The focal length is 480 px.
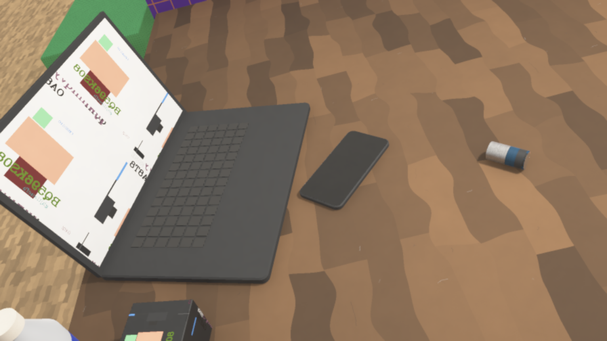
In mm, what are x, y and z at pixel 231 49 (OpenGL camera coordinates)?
(-158, 265, -1063)

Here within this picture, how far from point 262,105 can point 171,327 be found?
474mm

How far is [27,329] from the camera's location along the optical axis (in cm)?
45.0

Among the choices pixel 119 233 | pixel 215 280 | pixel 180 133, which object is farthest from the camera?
pixel 180 133

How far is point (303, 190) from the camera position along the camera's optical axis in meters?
0.693

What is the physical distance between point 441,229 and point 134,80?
1.768 feet

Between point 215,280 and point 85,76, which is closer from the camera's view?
point 215,280

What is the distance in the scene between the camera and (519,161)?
0.630 metres

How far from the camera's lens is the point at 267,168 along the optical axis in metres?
0.737

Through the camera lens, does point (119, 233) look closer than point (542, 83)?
Yes

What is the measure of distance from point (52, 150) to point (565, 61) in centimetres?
78.3

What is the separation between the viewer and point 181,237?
0.673m

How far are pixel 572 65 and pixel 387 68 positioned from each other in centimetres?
29.8

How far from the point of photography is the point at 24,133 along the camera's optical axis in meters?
0.606

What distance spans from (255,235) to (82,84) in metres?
0.338

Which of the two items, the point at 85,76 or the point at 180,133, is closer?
the point at 85,76

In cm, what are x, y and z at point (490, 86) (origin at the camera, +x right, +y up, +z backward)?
(30.3, 13.6, -78.2)

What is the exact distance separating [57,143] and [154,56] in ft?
1.732

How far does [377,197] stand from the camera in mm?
663

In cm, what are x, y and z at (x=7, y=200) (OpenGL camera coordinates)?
(-34.7, -3.5, -56.7)

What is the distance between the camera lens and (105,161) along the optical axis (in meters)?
0.706

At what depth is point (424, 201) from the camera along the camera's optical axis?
25.22 inches

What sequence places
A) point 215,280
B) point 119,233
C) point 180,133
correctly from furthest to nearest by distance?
point 180,133
point 119,233
point 215,280
